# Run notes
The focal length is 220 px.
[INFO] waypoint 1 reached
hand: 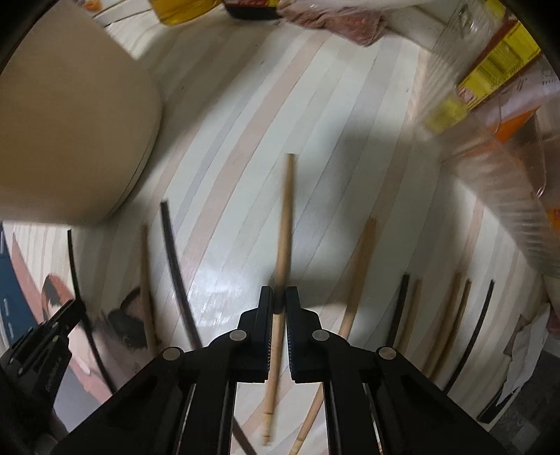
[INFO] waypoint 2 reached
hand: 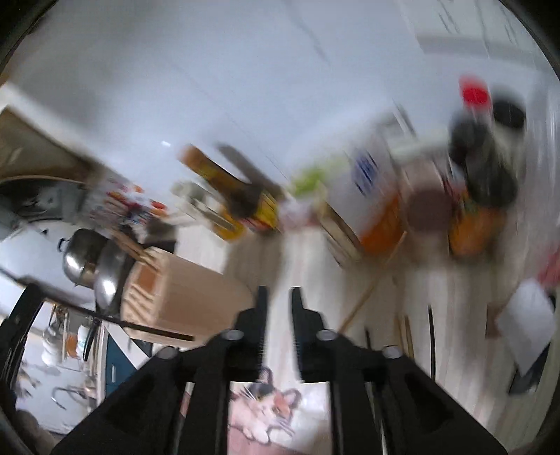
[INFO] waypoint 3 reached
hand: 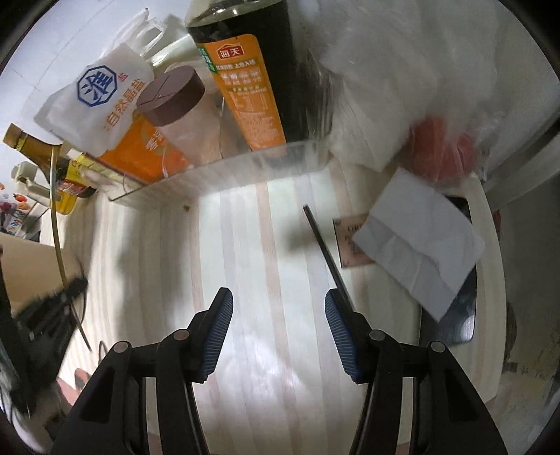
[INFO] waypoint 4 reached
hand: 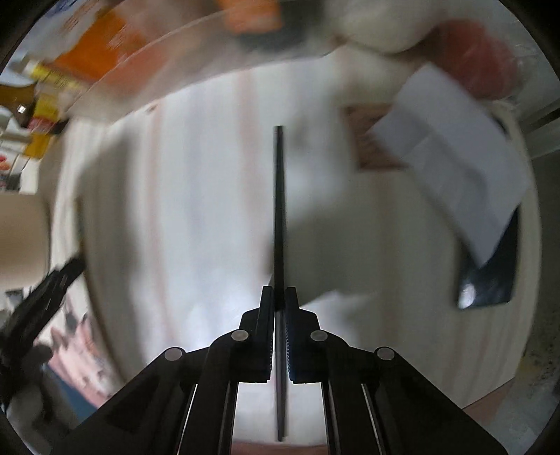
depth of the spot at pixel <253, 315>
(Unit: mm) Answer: 94 mm
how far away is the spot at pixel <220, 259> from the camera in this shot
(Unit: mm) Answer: 151 mm
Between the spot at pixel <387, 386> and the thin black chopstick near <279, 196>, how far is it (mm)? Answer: 122 mm
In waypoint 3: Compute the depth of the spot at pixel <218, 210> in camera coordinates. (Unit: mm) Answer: 262 mm
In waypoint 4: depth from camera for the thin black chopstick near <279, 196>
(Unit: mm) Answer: 141 mm
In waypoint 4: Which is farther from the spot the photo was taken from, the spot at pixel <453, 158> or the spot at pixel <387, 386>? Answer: The spot at pixel <453, 158>
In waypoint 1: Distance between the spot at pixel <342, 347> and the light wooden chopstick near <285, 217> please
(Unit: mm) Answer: 69 mm
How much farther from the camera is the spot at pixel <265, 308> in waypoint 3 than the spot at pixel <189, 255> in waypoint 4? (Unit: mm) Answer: 75 mm
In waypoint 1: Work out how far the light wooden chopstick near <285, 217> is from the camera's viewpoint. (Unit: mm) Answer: 111 mm
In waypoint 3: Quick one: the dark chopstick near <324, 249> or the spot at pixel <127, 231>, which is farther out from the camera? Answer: The spot at pixel <127, 231>
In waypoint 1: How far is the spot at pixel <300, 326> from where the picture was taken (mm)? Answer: 82 mm
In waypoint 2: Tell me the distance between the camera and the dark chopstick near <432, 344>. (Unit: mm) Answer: 224 mm
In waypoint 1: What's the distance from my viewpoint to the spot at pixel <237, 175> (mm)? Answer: 113 mm
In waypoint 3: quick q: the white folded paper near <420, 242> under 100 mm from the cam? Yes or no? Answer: No
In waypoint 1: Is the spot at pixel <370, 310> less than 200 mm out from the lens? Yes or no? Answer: Yes
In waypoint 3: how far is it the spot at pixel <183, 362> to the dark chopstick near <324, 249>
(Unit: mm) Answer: 190 mm
